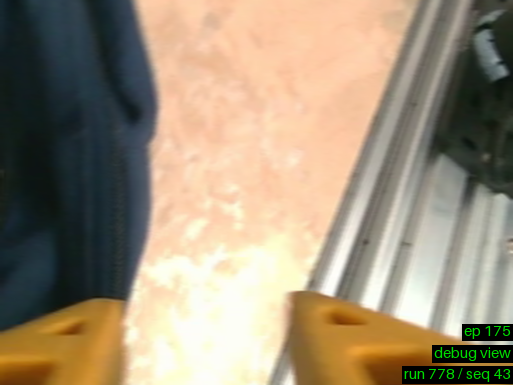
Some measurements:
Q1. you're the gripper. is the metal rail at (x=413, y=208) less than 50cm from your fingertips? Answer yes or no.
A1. yes

